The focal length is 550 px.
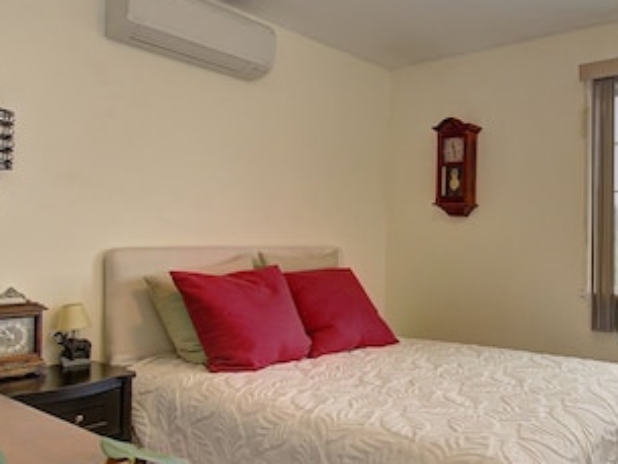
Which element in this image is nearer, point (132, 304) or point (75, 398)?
point (75, 398)

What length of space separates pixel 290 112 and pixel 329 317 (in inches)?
54.4

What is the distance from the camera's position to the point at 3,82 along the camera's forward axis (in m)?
2.48

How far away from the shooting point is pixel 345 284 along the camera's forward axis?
2.97 meters

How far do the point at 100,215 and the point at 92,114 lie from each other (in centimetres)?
45

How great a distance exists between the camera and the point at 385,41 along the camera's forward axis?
355cm

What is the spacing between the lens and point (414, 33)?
3364 millimetres

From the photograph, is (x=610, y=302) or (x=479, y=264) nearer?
(x=610, y=302)

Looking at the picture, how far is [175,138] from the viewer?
298cm

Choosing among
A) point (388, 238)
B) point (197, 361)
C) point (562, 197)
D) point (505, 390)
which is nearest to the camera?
point (505, 390)

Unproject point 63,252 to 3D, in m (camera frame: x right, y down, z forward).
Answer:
(-1.01, 0.09, 2.62)

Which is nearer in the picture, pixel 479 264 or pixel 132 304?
pixel 132 304

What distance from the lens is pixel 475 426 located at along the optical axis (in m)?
1.56

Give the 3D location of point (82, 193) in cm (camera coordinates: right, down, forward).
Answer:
(-96, -16, 267)

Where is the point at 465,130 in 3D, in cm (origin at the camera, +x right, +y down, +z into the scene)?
(102, -66, 347)

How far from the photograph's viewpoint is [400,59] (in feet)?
12.7

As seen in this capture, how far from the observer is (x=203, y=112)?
3.09 m

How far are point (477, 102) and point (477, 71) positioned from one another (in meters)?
0.20

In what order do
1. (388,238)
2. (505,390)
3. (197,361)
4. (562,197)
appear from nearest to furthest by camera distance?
(505,390) < (197,361) < (562,197) < (388,238)

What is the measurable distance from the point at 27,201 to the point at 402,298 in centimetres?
240

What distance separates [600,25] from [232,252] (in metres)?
2.43

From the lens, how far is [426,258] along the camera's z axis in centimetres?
382

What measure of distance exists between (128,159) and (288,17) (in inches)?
49.0
